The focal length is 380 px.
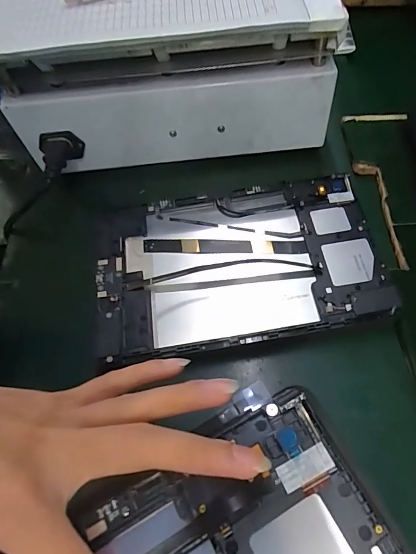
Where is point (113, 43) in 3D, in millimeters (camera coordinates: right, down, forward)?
(-70, -176, 292)

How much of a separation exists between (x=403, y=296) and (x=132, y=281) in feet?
0.727

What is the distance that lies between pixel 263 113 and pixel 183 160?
98mm

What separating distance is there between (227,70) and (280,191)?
11.4 cm

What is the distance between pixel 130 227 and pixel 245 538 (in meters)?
0.266

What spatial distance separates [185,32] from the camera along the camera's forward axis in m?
0.285

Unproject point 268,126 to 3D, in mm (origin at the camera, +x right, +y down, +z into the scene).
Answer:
(60, -150, 376)

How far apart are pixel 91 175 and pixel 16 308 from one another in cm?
15.8

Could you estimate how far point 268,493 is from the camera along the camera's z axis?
151 millimetres

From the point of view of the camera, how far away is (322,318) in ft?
0.965

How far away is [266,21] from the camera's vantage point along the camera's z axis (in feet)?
0.925

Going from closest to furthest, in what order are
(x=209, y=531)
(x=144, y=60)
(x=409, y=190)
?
(x=209, y=531)
(x=144, y=60)
(x=409, y=190)

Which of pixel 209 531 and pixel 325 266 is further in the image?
pixel 325 266

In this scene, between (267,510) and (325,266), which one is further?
(325,266)

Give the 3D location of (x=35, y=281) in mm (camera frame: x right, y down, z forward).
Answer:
(-164, 4, 380)

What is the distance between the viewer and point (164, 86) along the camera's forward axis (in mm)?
339

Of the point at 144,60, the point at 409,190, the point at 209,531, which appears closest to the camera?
the point at 209,531

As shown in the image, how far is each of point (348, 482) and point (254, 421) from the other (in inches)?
1.70

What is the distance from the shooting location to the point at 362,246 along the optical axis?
0.324 metres

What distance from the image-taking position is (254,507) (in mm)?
149

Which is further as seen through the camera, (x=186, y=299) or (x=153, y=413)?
(x=186, y=299)

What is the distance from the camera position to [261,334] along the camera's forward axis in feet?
0.971

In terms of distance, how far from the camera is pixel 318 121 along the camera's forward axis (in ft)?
1.220
